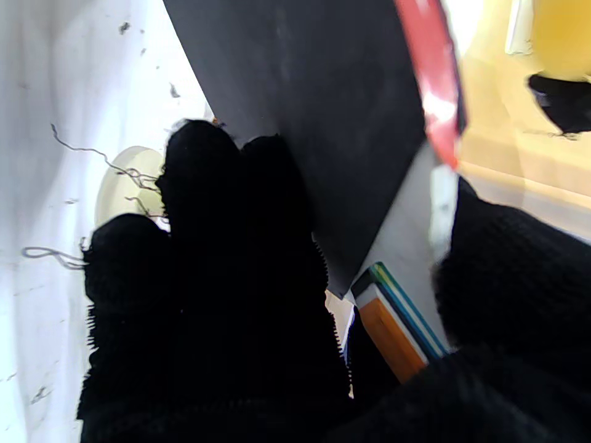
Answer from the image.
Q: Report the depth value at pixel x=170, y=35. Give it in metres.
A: Close to 0.30 metres.
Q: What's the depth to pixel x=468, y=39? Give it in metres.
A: It's roughly 0.55 metres from the lens.
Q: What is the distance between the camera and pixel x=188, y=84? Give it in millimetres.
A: Depth: 354 millimetres.
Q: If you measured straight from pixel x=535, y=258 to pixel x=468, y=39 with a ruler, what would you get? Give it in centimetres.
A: Roughly 63 centimetres in a straight line.
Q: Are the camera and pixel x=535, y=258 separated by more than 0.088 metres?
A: no
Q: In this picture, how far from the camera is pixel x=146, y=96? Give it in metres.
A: I'd say 0.29 metres.
